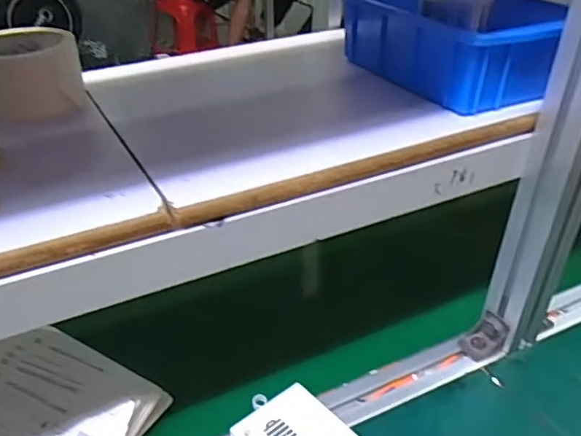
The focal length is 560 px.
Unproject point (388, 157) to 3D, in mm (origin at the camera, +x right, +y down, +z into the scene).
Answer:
(68, -43, 401)

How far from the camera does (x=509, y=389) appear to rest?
514 millimetres

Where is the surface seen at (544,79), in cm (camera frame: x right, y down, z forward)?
(19.3, -10.5, 44.4)

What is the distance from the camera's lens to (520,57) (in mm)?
437

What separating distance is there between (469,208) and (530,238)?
37.1 cm

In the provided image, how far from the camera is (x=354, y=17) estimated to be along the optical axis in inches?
21.61

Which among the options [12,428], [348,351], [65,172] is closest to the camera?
[12,428]

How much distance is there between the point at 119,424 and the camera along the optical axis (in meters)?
0.419

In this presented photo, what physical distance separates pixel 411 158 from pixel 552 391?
268 mm

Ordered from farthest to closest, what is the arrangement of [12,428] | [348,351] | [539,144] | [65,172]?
[348,351], [65,172], [539,144], [12,428]

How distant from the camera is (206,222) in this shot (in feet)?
1.154

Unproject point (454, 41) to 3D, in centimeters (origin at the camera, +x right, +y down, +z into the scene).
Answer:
(12.3, -13.2, 43.6)

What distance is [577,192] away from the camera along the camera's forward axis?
46.7cm

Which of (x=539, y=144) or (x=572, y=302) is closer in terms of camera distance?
(x=539, y=144)

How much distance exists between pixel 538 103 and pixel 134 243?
0.330 meters

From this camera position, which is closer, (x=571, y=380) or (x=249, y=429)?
(x=249, y=429)

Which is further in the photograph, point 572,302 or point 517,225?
point 572,302

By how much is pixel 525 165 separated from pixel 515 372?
195 mm

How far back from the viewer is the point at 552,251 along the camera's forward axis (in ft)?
1.622

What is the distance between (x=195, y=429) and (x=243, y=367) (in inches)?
6.45

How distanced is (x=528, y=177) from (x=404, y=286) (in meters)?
0.446

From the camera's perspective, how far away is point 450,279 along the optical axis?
900 millimetres

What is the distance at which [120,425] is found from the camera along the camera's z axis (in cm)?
41.9
